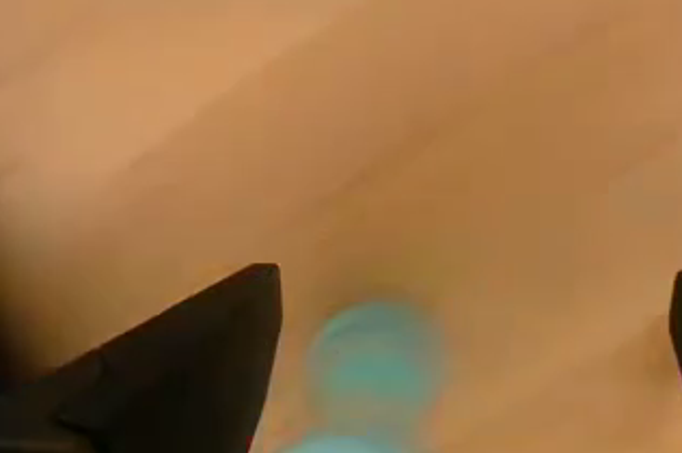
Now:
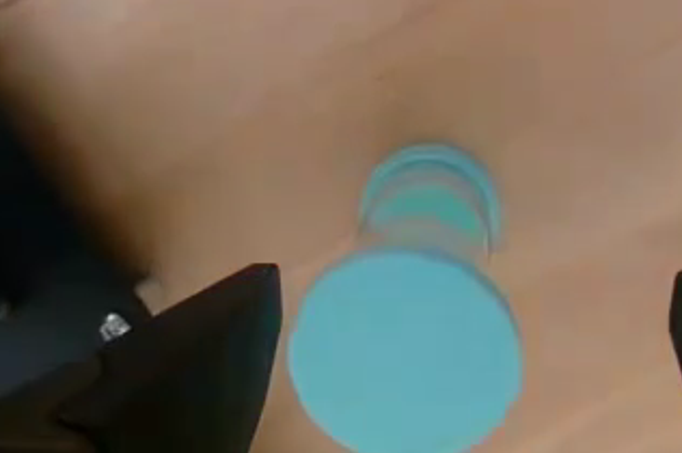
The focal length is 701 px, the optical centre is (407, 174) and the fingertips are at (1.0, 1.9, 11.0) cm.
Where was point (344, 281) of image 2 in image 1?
out of view
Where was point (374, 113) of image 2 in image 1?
[322, 271]
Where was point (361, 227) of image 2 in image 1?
[311, 391]
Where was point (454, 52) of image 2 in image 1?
[391, 215]
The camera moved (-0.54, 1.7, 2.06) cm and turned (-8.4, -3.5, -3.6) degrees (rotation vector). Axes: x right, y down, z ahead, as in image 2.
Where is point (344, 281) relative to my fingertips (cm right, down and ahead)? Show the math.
Same point in image 1: out of view, so can't triangulate
Depth by eye ~ 12.7 cm
Right of the camera = (x - centre x) * depth / focal length = (344 - 407) * 12.7 / 701 = -1.1 cm
Down from the camera = (y - centre y) * depth / focal length = (281 - 174) * 12.7 / 701 = 1.9 cm
Offset = (right, down, depth) - fingertips = (-1.1, 1.9, 12.7) - (1.0, 1.9, 11.0) = (-2.1, 0.0, 1.7) cm
Would closing now pinch that exact spot? no
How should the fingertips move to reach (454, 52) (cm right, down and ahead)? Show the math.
Same point in image 1: (391, 215)
Lens distortion: small
With the camera's turn undone = (391, 215) rotated by (8.4, 3.5, 3.6) degrees = (435, 112)
Shift in y = 112 - 52 = 60 px
Pixels from centre = 112 - 174 = -62 px
Depth = (focal length * move down - pixels from centre * move ahead) / shift = (701 * 1.7 - (-62) * 2.06) / 60 = (1191.7 - (-127.72)) / 60 = 1319.42 / 60 = 22.0 cm
Right of the camera = (x - centre x) * depth / focal length = (454 - 407) * 22.0 / 701 = 1.5 cm
Down from the camera = (y - centre y) * depth / focal length = (52 - 174) * 22.0 / 701 = -3.8 cm
Offset = (right, down, depth) - fingertips = (1.5, -3.8, 22.0) - (1.0, 1.9, 11.0) = (0.5, -5.7, 11.0) cm
Would closing now pinch that exact spot? no
